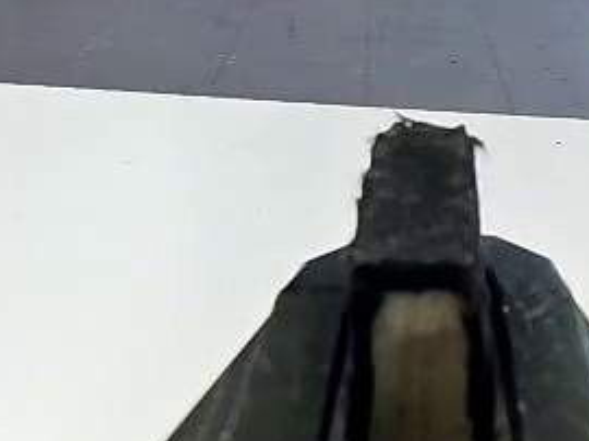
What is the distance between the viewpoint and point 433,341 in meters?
0.066

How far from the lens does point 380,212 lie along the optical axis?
0.071 m

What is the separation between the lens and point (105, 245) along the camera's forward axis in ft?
0.993

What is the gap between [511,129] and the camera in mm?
378

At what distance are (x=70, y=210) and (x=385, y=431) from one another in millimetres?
276

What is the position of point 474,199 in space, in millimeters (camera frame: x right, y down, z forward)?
(21, -2, 74)

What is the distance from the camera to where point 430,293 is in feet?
0.214

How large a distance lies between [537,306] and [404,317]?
1.6 centimetres

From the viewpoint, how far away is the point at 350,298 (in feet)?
0.225

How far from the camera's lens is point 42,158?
1.185ft

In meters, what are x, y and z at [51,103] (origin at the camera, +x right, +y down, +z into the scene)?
(-0.130, -0.065, 0.407)

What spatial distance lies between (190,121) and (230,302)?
152 mm

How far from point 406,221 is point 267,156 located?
0.961ft

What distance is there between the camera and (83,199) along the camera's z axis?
13.04 inches

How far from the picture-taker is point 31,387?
0.797ft

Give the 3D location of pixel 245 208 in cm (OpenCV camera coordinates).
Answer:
(-2.2, -0.6, 32.2)
